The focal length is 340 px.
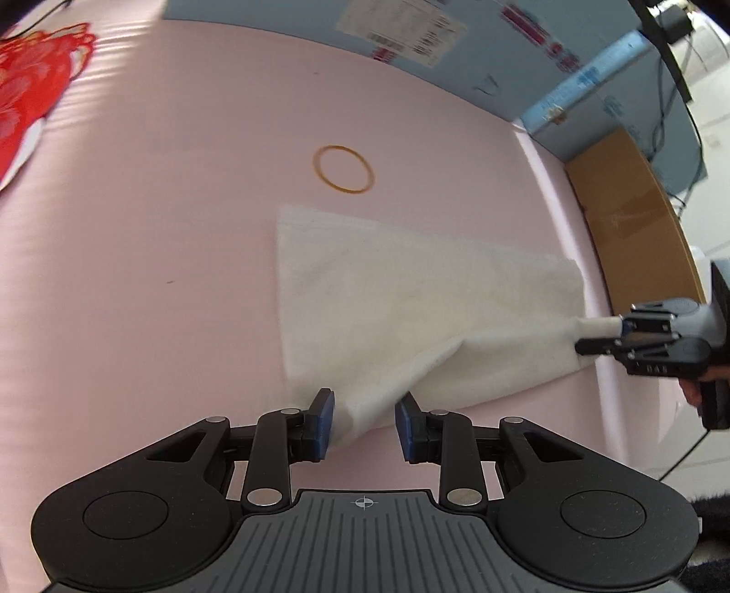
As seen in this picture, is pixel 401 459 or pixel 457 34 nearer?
pixel 401 459

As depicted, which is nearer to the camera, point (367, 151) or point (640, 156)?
point (367, 151)

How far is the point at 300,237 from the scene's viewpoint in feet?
0.651

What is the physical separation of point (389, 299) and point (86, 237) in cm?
18.5

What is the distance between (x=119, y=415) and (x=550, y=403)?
1.047 ft

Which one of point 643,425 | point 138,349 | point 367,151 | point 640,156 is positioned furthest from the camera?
point 643,425

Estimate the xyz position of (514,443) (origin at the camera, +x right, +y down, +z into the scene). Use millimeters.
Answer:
(39, 33, 79)

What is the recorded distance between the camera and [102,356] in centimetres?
12.6

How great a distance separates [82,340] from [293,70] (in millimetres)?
273

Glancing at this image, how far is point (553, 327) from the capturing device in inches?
10.89

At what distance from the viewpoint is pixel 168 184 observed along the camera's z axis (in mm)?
165

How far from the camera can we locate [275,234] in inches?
7.51

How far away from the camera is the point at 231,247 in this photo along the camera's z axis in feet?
0.576

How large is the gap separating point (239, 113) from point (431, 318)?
20.3cm

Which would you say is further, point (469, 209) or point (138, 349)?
point (469, 209)

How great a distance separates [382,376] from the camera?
0.629ft

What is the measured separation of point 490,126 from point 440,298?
31.0 cm

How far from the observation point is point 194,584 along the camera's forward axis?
0.035m

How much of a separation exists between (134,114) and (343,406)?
0.764ft

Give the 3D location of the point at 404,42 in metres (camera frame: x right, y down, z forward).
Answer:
(0.042, -0.303, 0.286)

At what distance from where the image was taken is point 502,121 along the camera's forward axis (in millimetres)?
418

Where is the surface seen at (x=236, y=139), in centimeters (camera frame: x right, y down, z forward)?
(-8.8, -11.9, 19.6)

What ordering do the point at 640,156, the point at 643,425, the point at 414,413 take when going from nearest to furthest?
1. the point at 414,413
2. the point at 640,156
3. the point at 643,425
